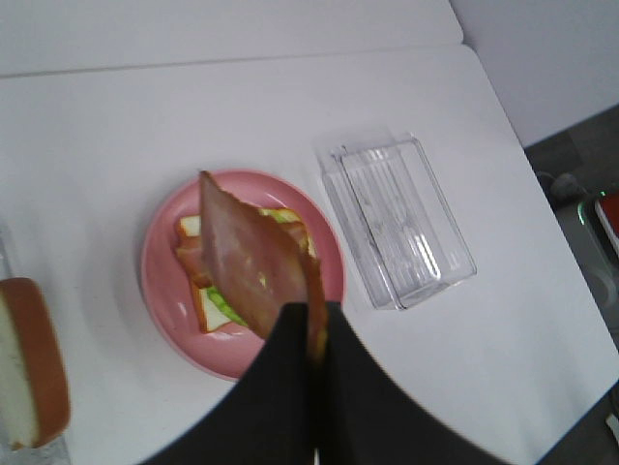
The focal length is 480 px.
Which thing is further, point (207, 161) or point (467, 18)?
point (467, 18)

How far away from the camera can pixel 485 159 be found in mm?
737

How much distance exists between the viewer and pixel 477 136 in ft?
2.44

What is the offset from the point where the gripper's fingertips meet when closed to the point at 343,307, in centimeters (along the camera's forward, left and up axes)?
(41.1, -4.0, -7.6)

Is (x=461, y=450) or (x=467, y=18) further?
(x=467, y=18)

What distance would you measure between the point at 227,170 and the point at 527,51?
53.7 centimetres

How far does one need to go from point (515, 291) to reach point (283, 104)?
0.41 metres

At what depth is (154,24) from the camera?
1.734 feet

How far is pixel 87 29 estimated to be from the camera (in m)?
0.49

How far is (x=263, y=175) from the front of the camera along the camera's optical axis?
1.634 ft

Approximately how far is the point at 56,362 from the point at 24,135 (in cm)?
24.7

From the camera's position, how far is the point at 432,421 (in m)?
0.07

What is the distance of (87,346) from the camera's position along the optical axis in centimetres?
40.0

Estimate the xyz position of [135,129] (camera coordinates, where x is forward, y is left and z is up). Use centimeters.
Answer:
(48.0, 17.2, 8.2)

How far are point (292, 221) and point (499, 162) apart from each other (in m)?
0.42

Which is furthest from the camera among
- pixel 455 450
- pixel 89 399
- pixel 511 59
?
pixel 511 59

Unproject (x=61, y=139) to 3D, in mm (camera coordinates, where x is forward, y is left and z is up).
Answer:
(443, 226, 65)

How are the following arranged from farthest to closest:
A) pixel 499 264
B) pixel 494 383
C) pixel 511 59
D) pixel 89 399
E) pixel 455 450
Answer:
pixel 511 59 > pixel 499 264 > pixel 494 383 > pixel 89 399 > pixel 455 450

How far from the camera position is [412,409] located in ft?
0.24

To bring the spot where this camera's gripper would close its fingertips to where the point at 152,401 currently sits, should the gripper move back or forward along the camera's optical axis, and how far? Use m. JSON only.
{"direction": "forward", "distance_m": 0.289}

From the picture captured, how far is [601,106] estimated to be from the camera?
0.69 meters

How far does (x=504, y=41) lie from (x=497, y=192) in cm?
24.7

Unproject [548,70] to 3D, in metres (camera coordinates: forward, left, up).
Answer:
(0.729, -0.365, 0.213)

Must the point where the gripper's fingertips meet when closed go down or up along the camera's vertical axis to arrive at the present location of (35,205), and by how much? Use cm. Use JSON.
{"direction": "up", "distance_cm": 3.6}

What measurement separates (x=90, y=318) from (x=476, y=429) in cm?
44.9

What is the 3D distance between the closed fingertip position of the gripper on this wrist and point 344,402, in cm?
4.6
